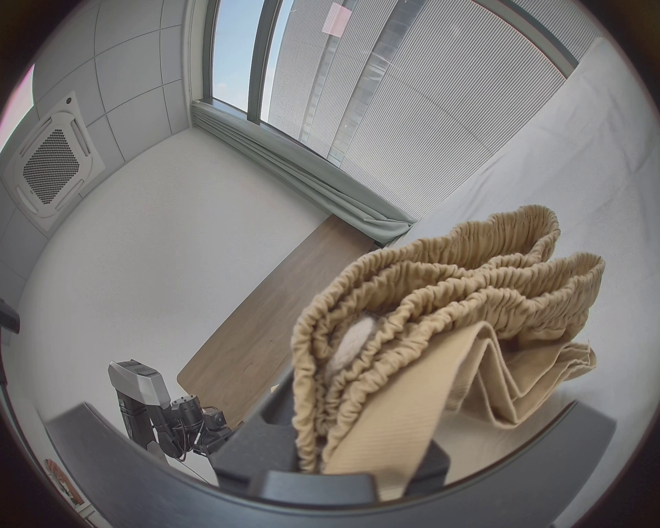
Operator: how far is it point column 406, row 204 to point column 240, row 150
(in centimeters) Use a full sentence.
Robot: Point column 406, row 204 and point column 240, row 150 sit about 147.2 cm from each other.
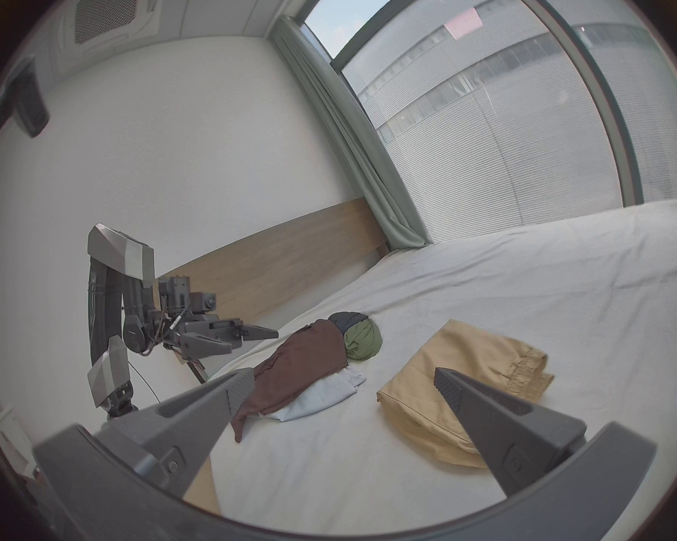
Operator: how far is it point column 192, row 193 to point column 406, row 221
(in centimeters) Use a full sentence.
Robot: Point column 192, row 193 and point column 406, row 221 sit about 127.6 cm from each other.
